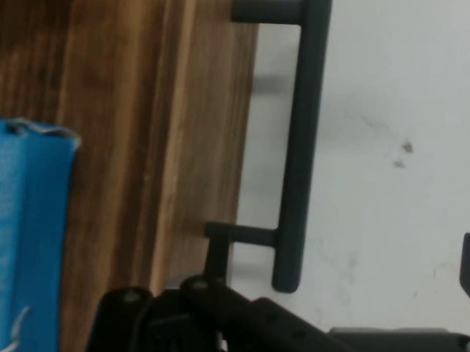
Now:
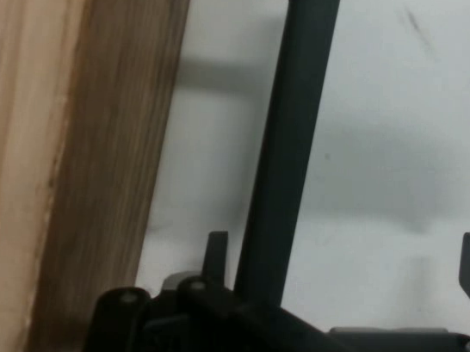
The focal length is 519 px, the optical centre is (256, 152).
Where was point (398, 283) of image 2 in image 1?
out of view
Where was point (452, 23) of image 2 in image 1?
out of view
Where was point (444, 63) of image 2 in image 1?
out of view
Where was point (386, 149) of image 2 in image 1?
out of view
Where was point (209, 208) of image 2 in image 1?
out of view
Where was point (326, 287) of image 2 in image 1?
out of view
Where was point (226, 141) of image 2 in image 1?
out of view
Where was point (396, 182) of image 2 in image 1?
out of view
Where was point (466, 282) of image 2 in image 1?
on the gripper
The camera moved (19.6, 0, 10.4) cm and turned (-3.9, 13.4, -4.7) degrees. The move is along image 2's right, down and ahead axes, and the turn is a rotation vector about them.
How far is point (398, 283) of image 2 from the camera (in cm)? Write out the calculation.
Match in image 1: out of view, so can't triangulate
Depth: about 23.7 cm
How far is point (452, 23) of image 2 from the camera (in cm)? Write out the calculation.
Match in image 1: out of view, so can't triangulate
Depth: about 23.8 cm
